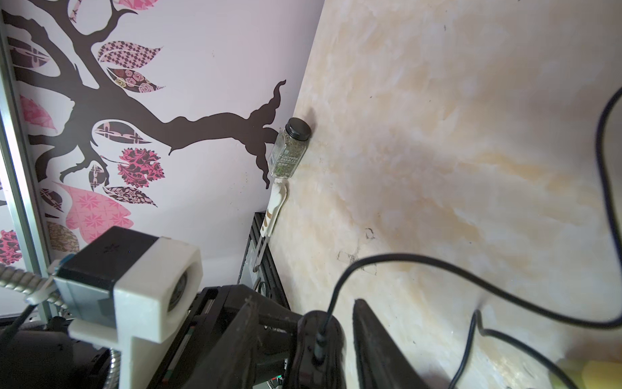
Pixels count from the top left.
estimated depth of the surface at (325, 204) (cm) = 33.8
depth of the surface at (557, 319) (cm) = 13.5
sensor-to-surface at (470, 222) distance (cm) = 17.4
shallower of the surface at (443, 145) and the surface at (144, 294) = surface at (144, 294)
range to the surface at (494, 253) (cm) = 16.1
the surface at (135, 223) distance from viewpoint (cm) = 50.4
